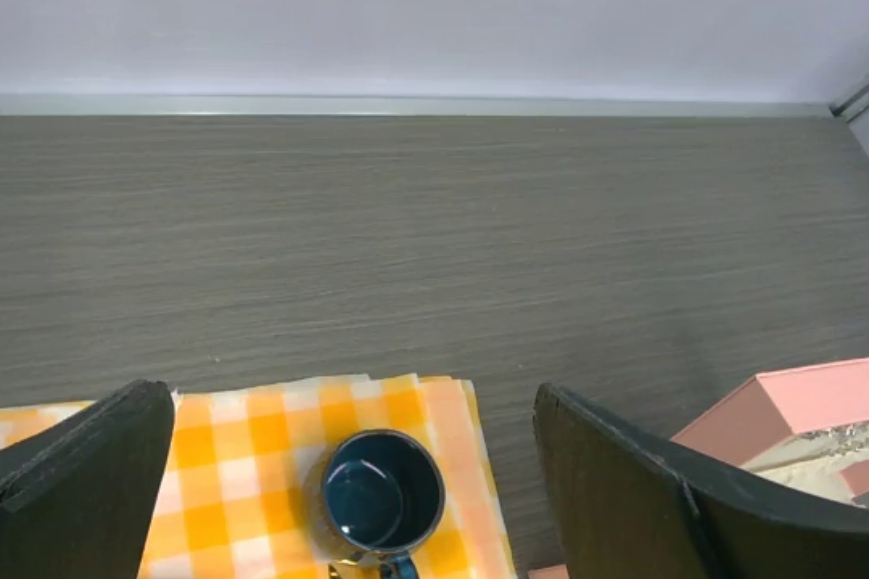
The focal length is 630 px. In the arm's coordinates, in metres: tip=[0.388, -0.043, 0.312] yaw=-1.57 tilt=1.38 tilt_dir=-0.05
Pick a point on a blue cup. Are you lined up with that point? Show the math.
Blue cup: at (375, 491)
Where the gripper would land if it went straight down: (248, 561)
Offset right in the picture: about 0.082 m
Offset up in the picture: about 0.047 m
Picture right, in the arm's axes = (cos(yaw), sin(yaw)) = (cos(-1.57), sin(-1.57)) = (0.001, -1.000)
Picture up, in the arm's axes = (-sin(yaw), cos(yaw)) = (1.000, 0.001)
Move = offset right * picture right + offset up * picture up = 0.082 * (0.001, -1.000) + 0.047 * (1.000, 0.001) = (0.047, -0.082) m
New position = tip + move = (0.388, -0.043) + (0.047, -0.082) = (0.435, -0.125) m
Length of the move = sqrt(0.047^2 + (-0.082)^2) = 0.095 m
Lined up (within 0.02 m)? 0.095 >= 0.02, so no
